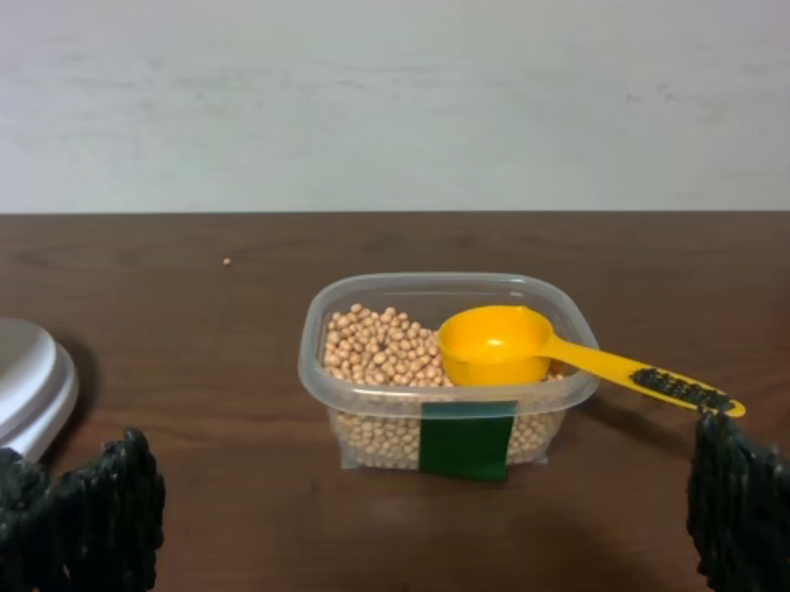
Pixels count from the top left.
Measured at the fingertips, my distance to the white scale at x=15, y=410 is 0.29 meters.
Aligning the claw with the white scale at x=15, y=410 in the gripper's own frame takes 0.21 meters left and 0.11 meters down.
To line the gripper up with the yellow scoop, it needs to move 0.05 meters right.
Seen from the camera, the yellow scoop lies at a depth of 0.31 meters.
